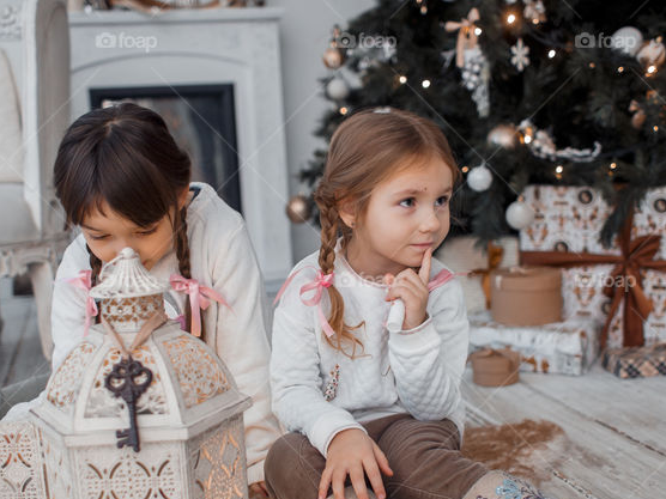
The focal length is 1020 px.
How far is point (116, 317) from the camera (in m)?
1.18
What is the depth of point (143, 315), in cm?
119.1
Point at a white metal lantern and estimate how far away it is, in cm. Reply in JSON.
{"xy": [113, 493], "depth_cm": 116.9}
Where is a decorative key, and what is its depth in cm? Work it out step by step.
Location: (129, 394)
Edges: (128, 356), (128, 446)
Apparent size = 446 - 356 = 90 px
Real size ~ 10.2 cm
Depth = focal length * real size / apparent size = 1020 * 10.2 / 90 = 115.6 cm
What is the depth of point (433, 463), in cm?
144.2
